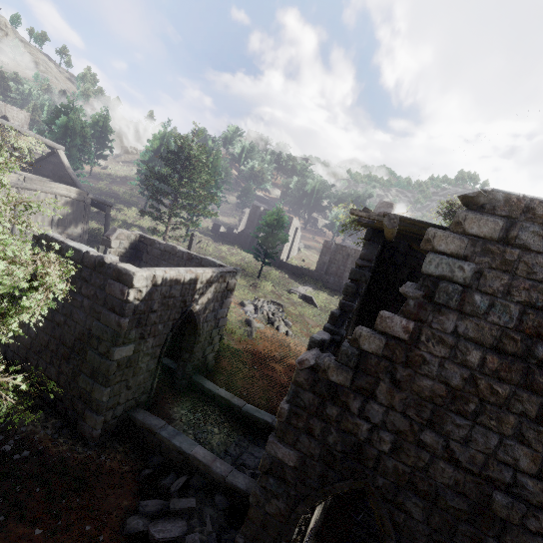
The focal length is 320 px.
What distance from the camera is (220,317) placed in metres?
13.4

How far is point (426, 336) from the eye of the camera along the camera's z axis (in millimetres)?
5652

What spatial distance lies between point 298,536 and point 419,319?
5.25 metres

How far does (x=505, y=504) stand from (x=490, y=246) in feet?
13.5

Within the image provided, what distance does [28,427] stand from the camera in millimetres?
8518

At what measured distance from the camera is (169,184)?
77.0ft

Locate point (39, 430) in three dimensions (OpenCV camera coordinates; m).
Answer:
(-6.41, 4.39, 8.57)

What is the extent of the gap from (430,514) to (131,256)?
47.3 feet

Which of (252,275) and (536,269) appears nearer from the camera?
(536,269)

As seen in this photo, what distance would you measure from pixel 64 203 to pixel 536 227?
86.0 ft

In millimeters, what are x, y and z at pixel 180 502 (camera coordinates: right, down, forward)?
(-2310, 5805, 7932)

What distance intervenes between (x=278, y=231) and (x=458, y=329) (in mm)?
26898

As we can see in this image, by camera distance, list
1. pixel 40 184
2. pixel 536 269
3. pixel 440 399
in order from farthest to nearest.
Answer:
pixel 40 184
pixel 440 399
pixel 536 269

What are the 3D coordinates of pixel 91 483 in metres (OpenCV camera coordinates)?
(-4.59, 5.39, 7.94)

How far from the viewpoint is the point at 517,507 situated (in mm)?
5131

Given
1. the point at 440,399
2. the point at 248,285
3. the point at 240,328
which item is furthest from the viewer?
the point at 248,285

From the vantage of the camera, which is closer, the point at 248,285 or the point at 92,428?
the point at 92,428

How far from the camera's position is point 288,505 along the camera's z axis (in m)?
6.65

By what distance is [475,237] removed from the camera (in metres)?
5.35

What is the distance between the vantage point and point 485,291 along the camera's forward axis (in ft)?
17.5

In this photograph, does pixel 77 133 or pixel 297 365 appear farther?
pixel 77 133

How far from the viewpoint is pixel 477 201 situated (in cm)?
531

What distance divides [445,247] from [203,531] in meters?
8.38
